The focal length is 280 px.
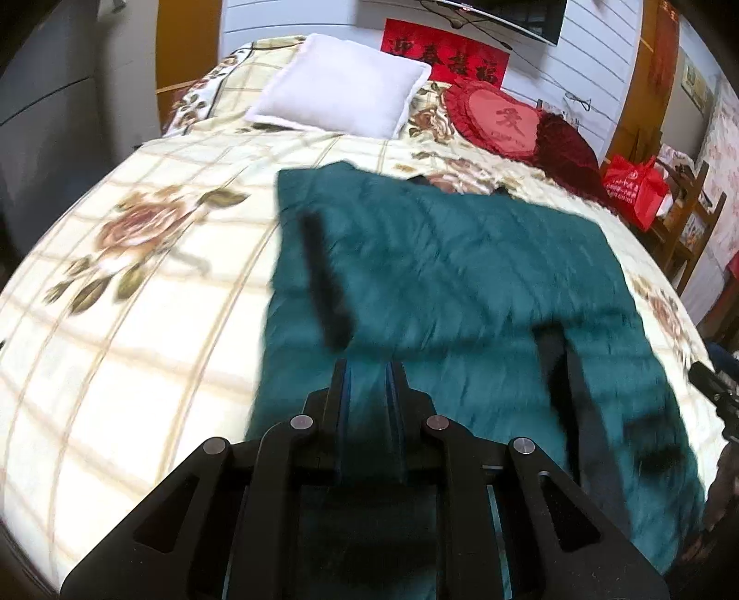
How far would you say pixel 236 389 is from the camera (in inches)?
7.15

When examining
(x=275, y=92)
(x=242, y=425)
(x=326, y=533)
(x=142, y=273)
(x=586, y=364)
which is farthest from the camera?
(x=275, y=92)

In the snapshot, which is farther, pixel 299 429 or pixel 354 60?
pixel 354 60

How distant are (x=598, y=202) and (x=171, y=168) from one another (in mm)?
1315

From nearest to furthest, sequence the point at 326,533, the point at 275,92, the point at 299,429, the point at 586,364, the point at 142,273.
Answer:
the point at 299,429, the point at 326,533, the point at 586,364, the point at 142,273, the point at 275,92

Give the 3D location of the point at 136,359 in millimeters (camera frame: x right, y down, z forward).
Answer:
(-188, 46, 175)

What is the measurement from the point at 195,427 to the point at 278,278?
5.16 inches

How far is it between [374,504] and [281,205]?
0.262 metres

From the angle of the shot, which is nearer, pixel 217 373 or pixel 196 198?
pixel 217 373

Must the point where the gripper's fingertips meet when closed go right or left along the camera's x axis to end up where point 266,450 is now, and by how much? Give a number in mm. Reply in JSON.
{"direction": "left", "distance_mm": 25}

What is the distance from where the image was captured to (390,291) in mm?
185

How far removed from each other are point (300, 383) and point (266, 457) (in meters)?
0.107

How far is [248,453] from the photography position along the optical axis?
6.6 centimetres

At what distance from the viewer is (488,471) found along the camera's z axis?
62 millimetres

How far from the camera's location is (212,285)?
23.7cm

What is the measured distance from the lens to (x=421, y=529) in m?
0.116

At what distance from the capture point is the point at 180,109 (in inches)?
21.91

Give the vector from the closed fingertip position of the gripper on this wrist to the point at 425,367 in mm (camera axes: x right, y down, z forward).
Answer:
(40, 8, 53)

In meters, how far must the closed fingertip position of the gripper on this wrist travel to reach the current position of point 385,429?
0.047

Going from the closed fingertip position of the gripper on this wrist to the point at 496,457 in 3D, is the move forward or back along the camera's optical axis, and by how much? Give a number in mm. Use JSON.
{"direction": "back", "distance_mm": 66}

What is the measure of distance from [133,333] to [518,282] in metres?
0.327

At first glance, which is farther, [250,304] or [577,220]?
[577,220]

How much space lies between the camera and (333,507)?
121mm

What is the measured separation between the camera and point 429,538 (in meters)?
0.112

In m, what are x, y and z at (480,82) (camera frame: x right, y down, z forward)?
(0.430, -0.829, 0.766)

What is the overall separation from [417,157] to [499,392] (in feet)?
1.653

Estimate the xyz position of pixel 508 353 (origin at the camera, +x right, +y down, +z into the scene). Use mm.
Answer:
(110, 39, 199)
